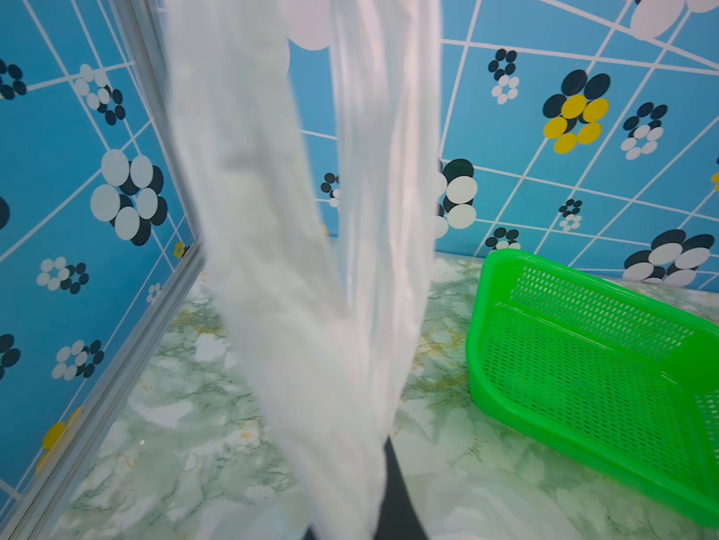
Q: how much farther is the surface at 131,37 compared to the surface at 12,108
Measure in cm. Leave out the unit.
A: 10.1
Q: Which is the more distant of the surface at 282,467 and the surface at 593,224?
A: surface at 593,224
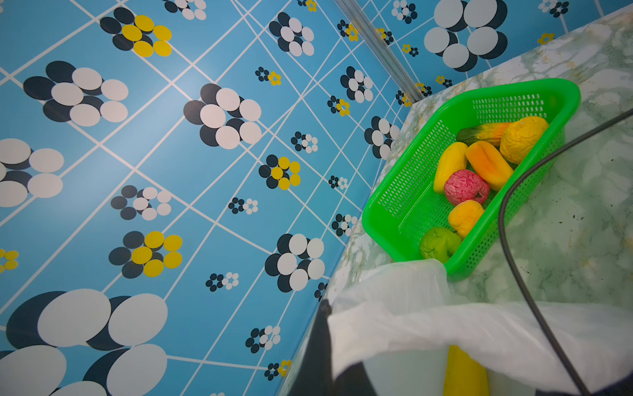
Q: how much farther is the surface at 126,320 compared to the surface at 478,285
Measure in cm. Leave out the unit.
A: 8.4
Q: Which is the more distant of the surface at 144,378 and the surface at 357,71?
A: surface at 357,71
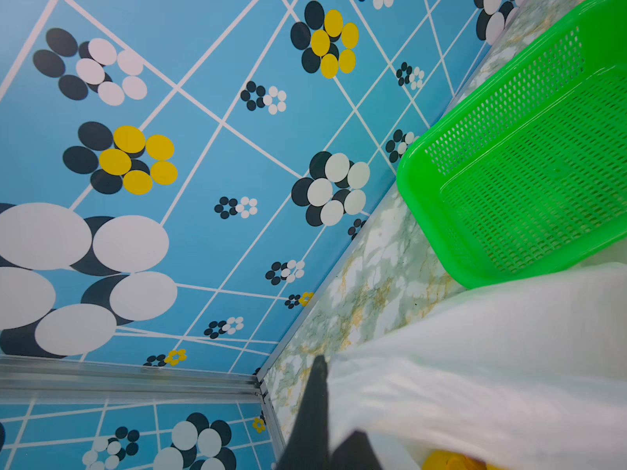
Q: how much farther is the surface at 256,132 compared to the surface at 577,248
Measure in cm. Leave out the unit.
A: 16.6
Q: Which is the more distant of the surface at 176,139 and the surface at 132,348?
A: surface at 132,348
